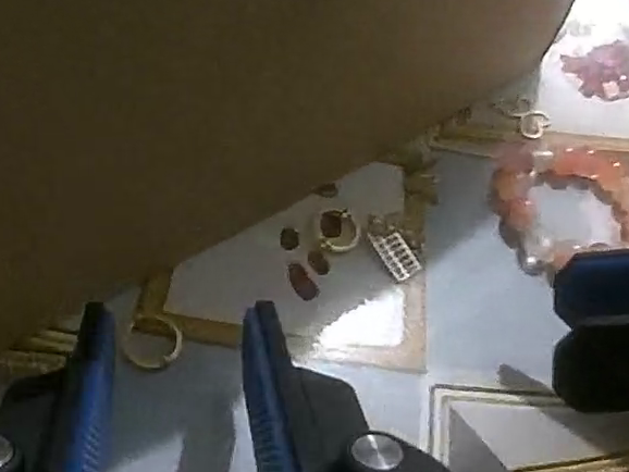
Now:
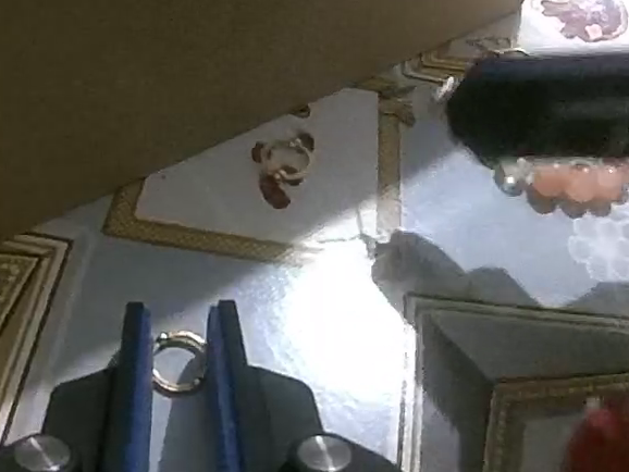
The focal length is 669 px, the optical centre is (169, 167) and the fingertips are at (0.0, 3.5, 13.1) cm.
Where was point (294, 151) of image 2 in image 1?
[321, 236]
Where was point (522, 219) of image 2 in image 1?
[542, 302]
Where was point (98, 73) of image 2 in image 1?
[131, 189]
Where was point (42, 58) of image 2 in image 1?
[75, 183]
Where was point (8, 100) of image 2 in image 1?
[39, 223]
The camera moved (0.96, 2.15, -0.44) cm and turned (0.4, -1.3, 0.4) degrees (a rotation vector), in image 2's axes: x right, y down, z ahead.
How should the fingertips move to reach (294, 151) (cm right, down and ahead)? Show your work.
Match in image 1: (321, 236)
Lens distortion: small
Without the rotation = (321, 236) rotated by (-0.4, 1.3, -0.4) degrees = (338, 240)
Disparity in y = 240 - 151 = 89 px
Pixels from centre = 240 - 167 = 73 px
Depth = (focal length · move down - pixels from centre · move ahead) / disparity = (669 · 2.15 - 73 · (-0.44)) / 89 = (1438.35 - (-32.12)) / 89 = 1470.47 / 89 = 16.5 cm
Right of the camera = (x - centre x) · depth / focal length = (294 - 169) · 16.5 / 669 = 3.1 cm
Down from the camera = (y - centre y) · depth / focal length = (151 - 167) · 16.5 / 669 = -0.4 cm
From the fingertips = (right, down, depth) - fingertips = (3.1, -0.4, 16.5) - (0.0, 3.5, 13.1) = (3.1, -3.9, 3.4) cm
Between the fingers? no
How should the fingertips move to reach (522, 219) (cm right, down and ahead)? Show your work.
Match in image 1: (542, 302)
Lens distortion: too large to triangulate
Estimated depth ≈ 15.2 cm
Right of the camera ≈ 8.9 cm
Down from the camera ≈ 1.3 cm
From the fingertips = (right, down, depth) - fingertips = (8.9, 1.3, 15.2) - (0.0, 3.5, 13.1) = (8.9, -2.2, 2.1) cm
Between the fingers? no
